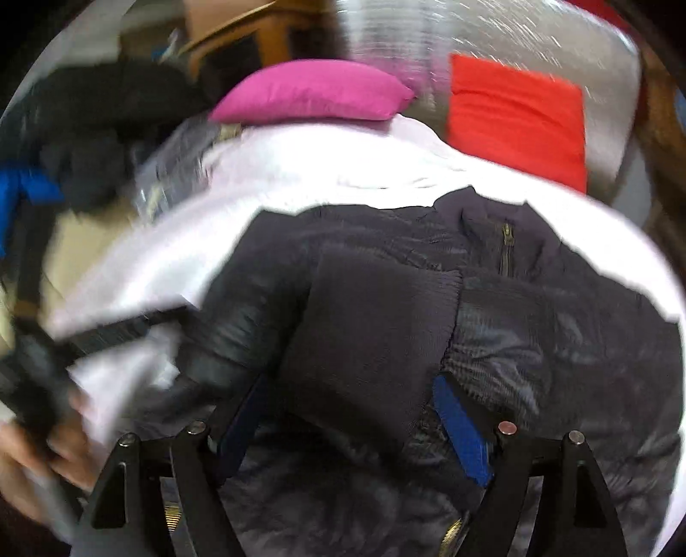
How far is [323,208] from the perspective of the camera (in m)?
0.286

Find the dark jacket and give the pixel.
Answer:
[429, 300]

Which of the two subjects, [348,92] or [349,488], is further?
[348,92]

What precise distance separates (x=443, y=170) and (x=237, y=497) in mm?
502

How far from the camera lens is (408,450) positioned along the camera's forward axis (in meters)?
0.132

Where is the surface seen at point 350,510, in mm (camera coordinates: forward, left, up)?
(112, -2, -116)

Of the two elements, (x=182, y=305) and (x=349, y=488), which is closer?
(x=349, y=488)

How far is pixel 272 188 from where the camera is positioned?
16.62 inches

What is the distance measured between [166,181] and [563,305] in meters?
0.671

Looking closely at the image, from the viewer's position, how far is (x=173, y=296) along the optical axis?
10.11 inches

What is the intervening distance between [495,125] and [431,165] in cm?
28.2

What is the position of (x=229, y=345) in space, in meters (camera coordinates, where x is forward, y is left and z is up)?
(0.155, 0.075, -0.028)

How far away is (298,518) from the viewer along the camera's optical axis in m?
0.110

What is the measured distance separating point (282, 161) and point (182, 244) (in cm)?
23.8

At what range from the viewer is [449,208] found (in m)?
0.275

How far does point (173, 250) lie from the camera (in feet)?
1.054

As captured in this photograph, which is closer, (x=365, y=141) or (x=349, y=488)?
(x=349, y=488)

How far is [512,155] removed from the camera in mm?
440
